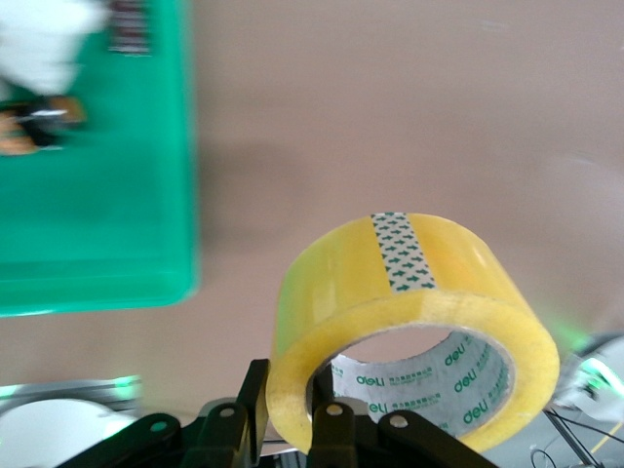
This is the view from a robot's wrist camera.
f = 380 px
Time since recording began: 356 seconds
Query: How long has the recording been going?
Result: 356 seconds
Query: Of the surface at (526,174) and the roll at (409,322), which lies nearer to the camera? Reply in plain English.
Result: Closer: the roll at (409,322)
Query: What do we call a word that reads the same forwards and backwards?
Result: A word that reads the same in both directions is called a palindrome.
Query: Quick check: how far is the surface at (493,104) from the roll at (409,322)? Reply in plain English.
Result: Around 388 mm.
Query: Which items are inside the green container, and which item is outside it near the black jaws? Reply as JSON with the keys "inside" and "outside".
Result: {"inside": ["blurry white object", "blurry orange-brown and black object", "blurry dark striped object"], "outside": ["roll of yellow tape"]}
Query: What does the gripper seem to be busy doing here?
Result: It seems to be holding a roll of yellow packing tape, perhaps to move it somewhere.
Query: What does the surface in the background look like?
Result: It is a plain, smooth, pinkish-beige surface with a slight sheen.
